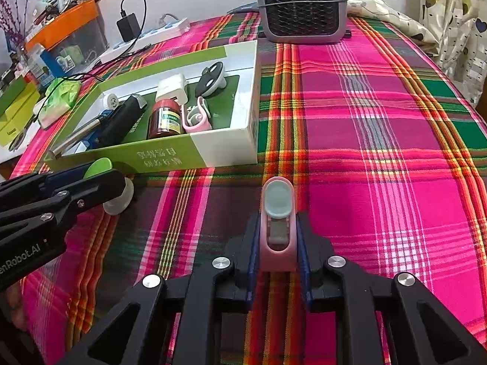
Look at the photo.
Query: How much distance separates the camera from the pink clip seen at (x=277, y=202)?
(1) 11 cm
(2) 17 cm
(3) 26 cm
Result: (1) 11 cm
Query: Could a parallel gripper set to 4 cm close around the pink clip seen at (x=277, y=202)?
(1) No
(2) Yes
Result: (2) Yes
